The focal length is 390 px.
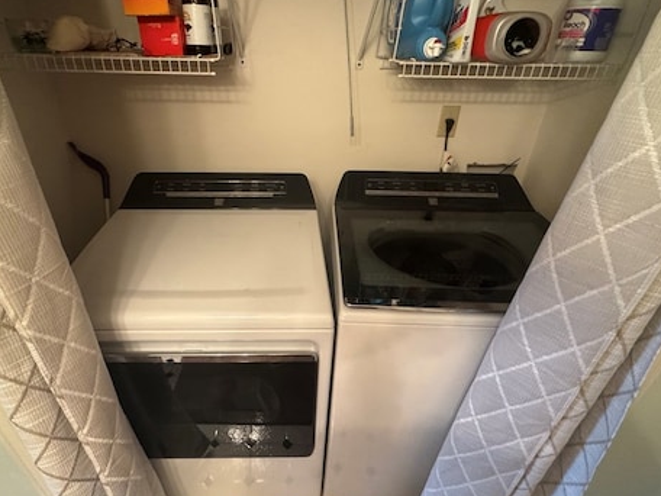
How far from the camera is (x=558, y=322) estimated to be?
2.45 ft

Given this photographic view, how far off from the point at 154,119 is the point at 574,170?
4.37ft

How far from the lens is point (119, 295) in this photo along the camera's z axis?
0.86m

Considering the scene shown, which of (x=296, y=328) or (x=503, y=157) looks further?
(x=503, y=157)

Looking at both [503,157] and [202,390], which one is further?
[503,157]

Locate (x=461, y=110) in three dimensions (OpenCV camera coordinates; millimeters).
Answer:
(441, -467, 1408)

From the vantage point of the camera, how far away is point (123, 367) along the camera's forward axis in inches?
34.2

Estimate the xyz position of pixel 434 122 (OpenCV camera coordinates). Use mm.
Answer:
(353, -435, 1425)

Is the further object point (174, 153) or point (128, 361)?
point (174, 153)

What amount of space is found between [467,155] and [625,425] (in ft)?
3.08

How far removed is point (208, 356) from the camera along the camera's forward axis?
0.88m

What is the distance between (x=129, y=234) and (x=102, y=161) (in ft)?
1.56

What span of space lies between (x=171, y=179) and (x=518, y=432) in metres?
1.23

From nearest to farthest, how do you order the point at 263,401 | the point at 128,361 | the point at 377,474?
the point at 128,361, the point at 263,401, the point at 377,474

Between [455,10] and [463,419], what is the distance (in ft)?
3.37

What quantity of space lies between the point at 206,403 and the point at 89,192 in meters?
0.92

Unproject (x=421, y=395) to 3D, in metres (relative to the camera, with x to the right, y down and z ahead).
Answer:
(0.23, 0.38, 1.02)

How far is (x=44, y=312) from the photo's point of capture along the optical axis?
609 mm

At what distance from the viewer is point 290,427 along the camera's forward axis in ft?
3.54

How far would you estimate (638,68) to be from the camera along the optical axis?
24.4 inches

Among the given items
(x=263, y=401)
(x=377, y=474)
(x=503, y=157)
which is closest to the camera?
(x=263, y=401)

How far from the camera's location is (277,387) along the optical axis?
0.97 meters

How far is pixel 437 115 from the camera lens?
141 cm
